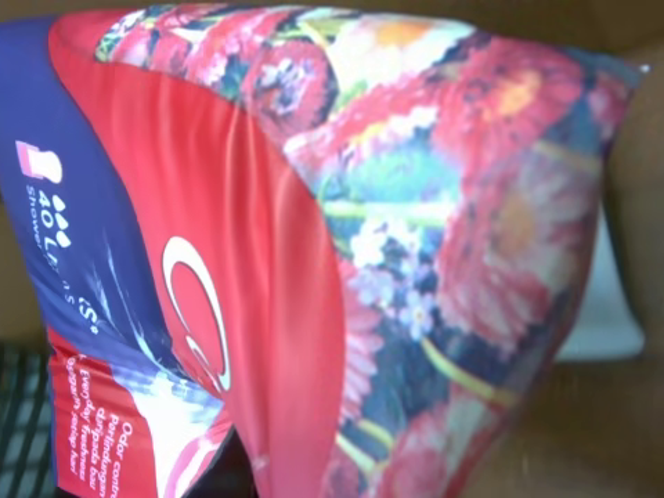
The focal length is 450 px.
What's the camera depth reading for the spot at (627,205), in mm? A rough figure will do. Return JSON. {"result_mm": 223}
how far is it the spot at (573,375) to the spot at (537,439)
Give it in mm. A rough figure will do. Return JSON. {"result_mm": 36}
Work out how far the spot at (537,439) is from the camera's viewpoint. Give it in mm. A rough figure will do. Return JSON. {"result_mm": 222}
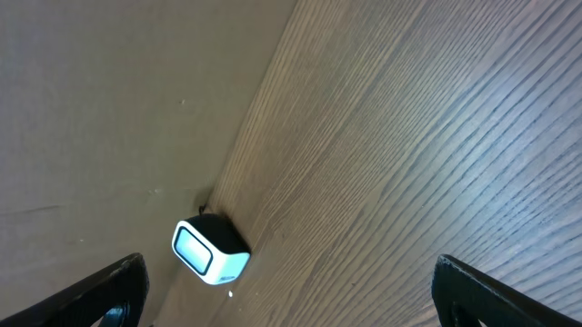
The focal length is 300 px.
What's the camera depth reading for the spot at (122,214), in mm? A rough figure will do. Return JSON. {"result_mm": 516}
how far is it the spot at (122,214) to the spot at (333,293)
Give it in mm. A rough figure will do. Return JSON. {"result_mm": 382}
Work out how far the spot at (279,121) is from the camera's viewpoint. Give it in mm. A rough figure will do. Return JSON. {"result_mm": 451}
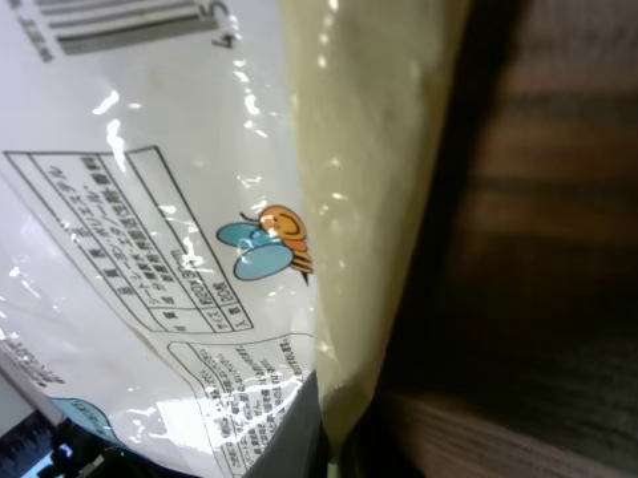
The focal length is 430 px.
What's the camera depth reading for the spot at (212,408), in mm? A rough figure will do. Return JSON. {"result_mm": 133}
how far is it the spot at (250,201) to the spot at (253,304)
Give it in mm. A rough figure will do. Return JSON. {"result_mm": 28}
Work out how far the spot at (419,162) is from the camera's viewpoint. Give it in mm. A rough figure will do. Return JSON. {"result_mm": 67}
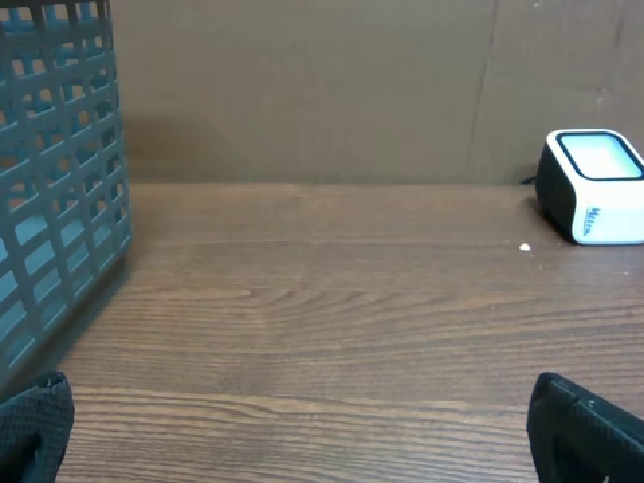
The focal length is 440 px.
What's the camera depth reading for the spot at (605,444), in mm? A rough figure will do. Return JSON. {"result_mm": 70}
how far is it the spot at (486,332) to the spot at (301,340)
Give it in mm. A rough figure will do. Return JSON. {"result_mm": 149}
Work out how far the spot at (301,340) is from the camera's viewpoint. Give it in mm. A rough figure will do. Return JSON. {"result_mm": 347}
